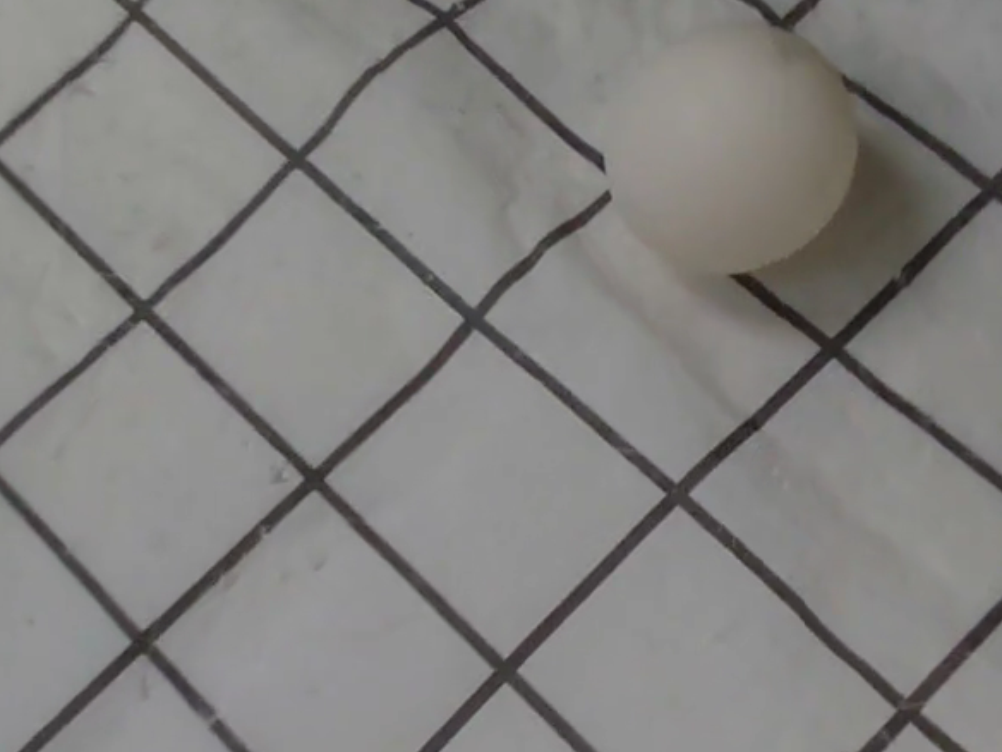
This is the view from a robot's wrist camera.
**gripper aperture needed for the ball? Report lengths in mm. A rough figure will do. Number only.**
38

**Find the distance between the ball and the camera. Report lengths in mm. A rough figure will do. Number only.**
236

